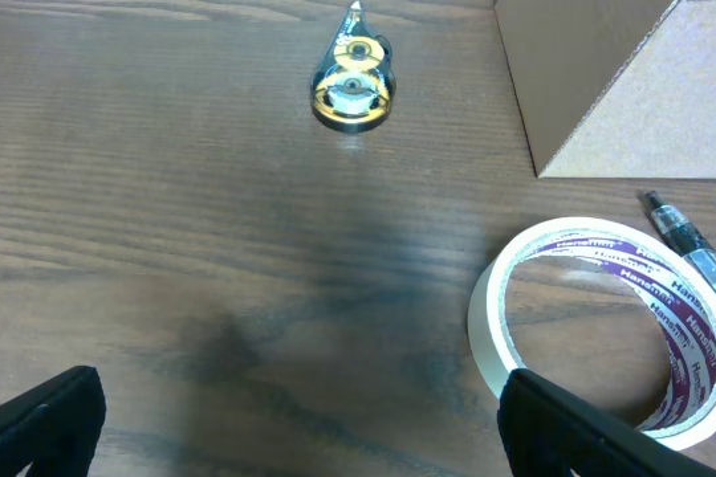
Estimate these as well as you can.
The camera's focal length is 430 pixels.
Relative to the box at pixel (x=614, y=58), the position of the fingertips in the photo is lower.
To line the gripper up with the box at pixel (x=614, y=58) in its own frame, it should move 0.118 metres to the right and 0.063 metres up.
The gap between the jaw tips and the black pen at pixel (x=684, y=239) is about 0.204 metres.
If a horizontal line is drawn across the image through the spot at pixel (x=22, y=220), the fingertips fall below it.
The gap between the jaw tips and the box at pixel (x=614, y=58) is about 0.167 metres.
